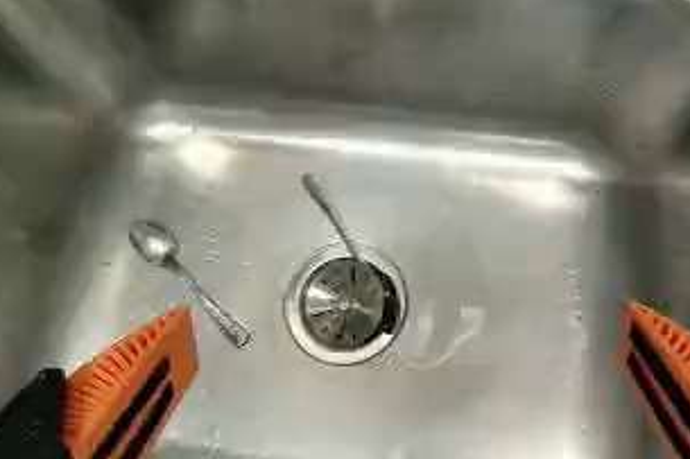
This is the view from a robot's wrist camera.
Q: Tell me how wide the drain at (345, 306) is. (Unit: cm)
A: around 10.9 centimeters
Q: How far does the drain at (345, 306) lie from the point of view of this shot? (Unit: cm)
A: around 50.2 centimeters
